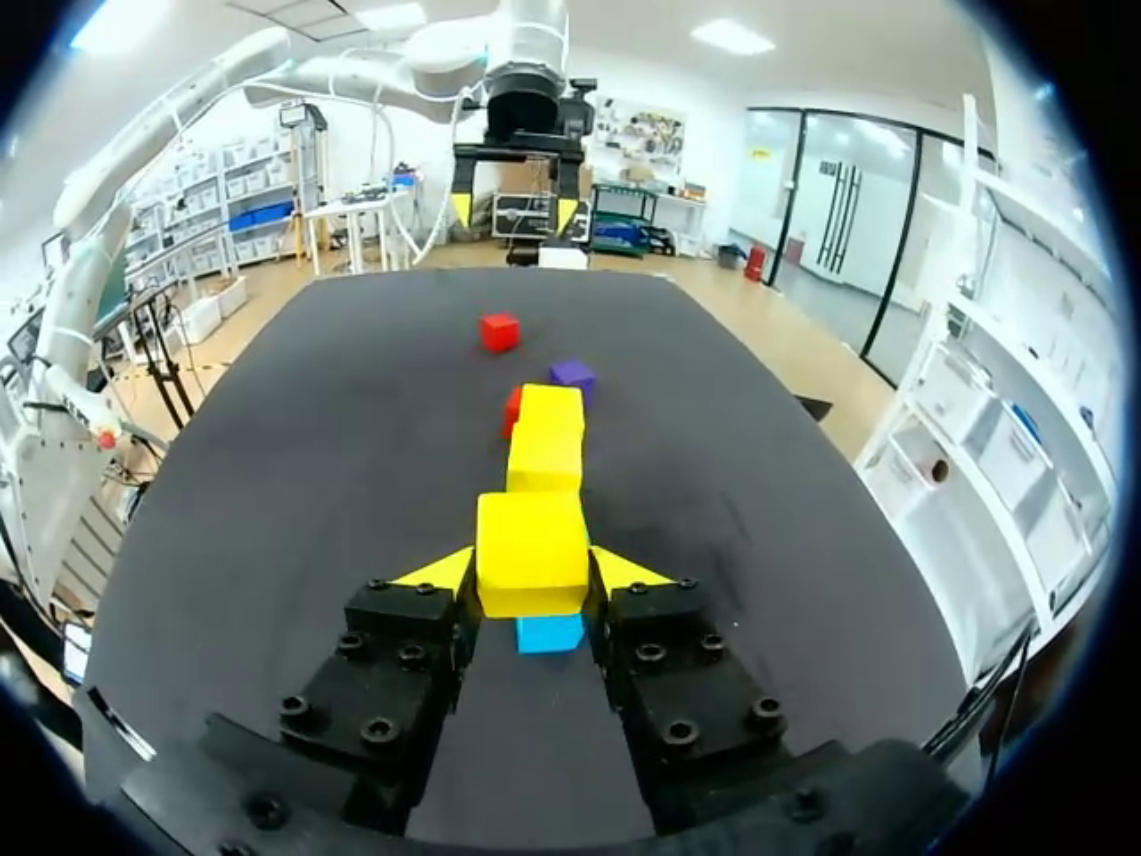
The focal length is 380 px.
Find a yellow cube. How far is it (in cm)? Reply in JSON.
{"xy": [532, 566], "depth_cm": 9.3}
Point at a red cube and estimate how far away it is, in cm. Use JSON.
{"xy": [501, 330], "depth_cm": 38.4}
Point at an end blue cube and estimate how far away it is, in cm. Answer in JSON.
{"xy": [557, 633], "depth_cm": 15.7}
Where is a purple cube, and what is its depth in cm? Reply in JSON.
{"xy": [573, 373], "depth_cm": 31.8}
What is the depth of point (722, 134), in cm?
343.0
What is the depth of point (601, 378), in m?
0.370
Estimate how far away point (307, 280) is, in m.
2.637
